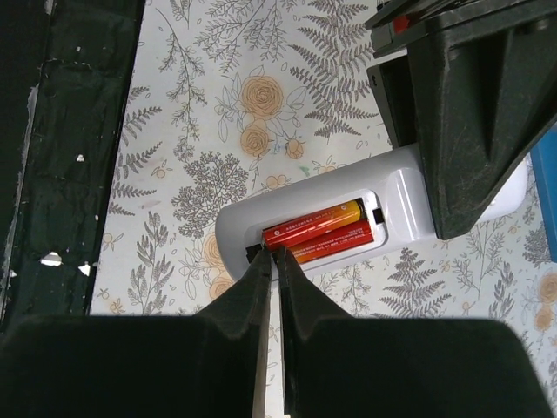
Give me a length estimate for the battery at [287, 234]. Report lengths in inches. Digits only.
1.8

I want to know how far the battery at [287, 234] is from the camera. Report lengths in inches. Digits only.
5.8

